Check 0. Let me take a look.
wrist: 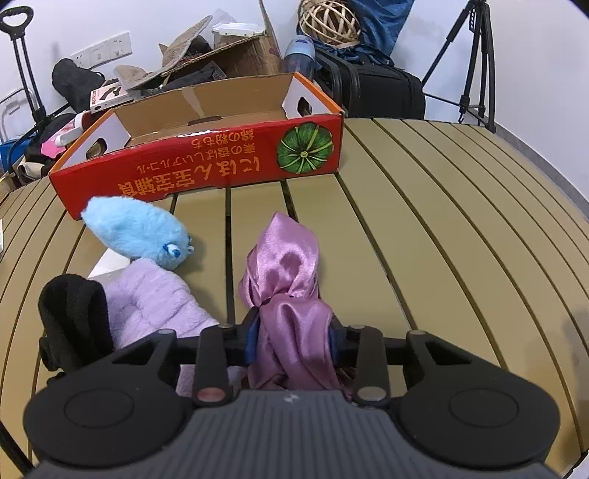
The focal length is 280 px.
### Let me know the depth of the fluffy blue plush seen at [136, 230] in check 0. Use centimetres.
About 15.2 cm

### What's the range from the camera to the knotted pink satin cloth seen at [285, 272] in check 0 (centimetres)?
About 15.0 cm

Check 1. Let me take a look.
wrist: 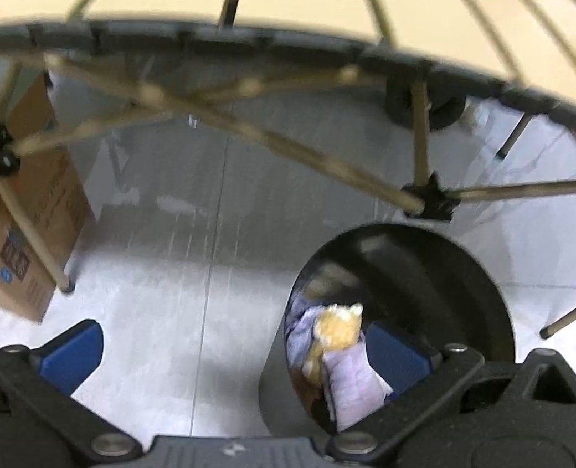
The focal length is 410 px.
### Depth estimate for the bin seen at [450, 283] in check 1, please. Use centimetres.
About 40.4 cm

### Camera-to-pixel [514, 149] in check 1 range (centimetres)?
About 88.9 cm

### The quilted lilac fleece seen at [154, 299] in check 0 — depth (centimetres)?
About 13.6 cm

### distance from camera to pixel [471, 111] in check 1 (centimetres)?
About 85.9 cm

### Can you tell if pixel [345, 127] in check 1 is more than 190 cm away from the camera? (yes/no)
No

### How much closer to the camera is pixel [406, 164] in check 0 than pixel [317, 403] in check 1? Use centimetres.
16.0 cm

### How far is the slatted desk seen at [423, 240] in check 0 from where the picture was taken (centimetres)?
About 22.3 cm

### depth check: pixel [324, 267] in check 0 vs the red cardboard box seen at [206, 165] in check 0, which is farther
The red cardboard box seen at [206, 165] in check 0

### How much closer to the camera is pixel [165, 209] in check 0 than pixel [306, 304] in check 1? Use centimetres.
23.0 cm

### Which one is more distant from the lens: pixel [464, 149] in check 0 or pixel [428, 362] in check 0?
Pixel [464, 149] in check 0

